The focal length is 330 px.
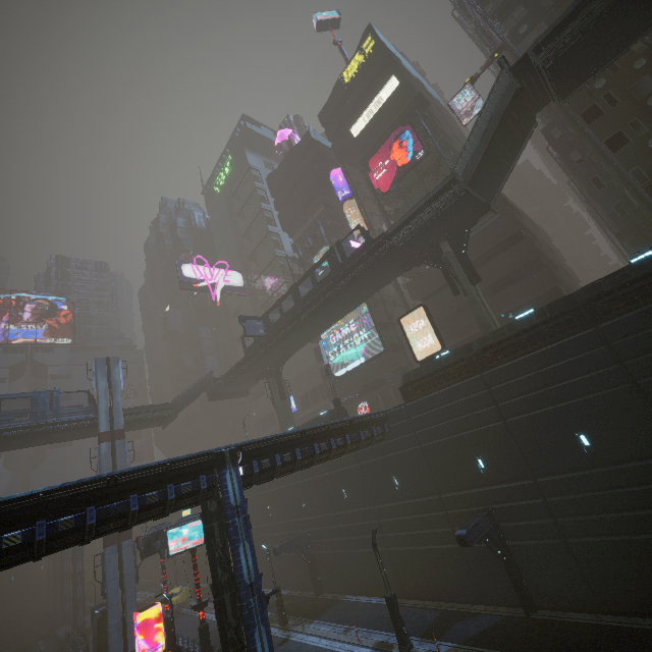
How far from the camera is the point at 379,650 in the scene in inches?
711

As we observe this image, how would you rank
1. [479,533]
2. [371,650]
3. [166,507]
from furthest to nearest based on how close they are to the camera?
[371,650] → [479,533] → [166,507]

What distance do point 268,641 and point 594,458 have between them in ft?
54.5

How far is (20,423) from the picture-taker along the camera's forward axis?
29.8 meters

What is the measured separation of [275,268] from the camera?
2490 inches

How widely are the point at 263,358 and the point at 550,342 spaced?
29.3 m

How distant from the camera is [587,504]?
1561cm

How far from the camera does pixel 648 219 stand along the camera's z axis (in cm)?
2381

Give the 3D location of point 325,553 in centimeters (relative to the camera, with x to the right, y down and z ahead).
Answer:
(-4, 1976, 2830)

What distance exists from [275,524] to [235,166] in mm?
72591

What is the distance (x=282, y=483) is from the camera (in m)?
33.1

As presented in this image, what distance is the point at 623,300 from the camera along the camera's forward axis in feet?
50.0

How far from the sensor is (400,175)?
34812 mm

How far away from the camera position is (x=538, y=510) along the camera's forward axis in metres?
17.0

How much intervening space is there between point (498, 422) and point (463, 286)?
9475 millimetres

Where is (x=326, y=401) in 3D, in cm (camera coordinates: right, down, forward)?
(8, 1178, 5059)

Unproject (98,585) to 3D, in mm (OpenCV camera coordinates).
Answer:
(-54216, 61736, 77625)

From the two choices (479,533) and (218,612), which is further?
(479,533)

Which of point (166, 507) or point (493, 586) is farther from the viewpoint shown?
point (493, 586)

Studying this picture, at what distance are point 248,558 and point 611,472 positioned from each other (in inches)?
663

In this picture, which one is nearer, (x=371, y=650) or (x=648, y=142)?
(x=371, y=650)

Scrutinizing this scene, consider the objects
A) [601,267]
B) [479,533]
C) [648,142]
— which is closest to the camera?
[479,533]

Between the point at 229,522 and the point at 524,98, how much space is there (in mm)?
29659
